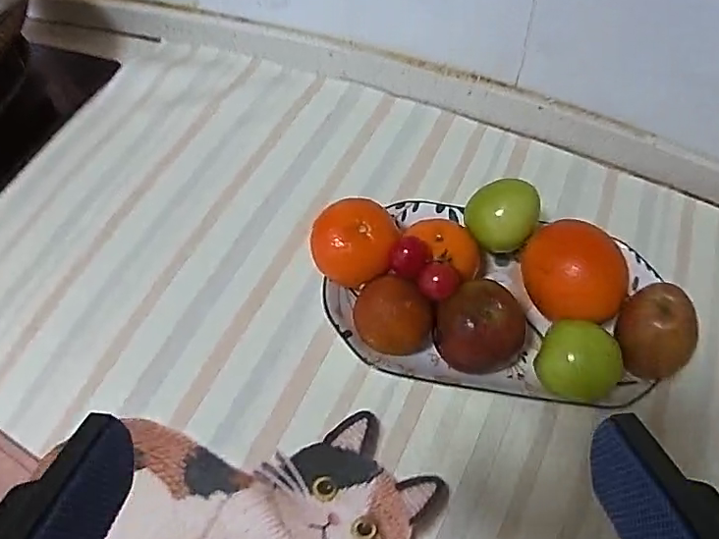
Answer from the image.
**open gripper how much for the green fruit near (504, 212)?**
6.0 cm

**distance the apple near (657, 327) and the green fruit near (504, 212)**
14.2 cm

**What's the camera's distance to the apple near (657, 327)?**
36.7 cm

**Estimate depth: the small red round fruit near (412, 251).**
41.0 cm

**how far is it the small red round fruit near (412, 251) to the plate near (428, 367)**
8.4 cm

